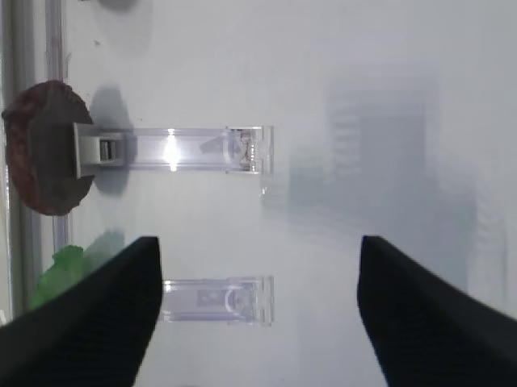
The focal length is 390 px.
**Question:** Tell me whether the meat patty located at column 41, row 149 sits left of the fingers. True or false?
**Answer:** true

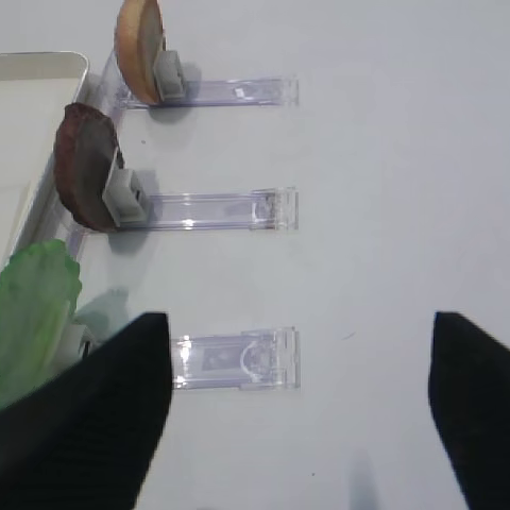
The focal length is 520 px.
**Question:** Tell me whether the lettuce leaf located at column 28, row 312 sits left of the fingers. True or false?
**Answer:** true

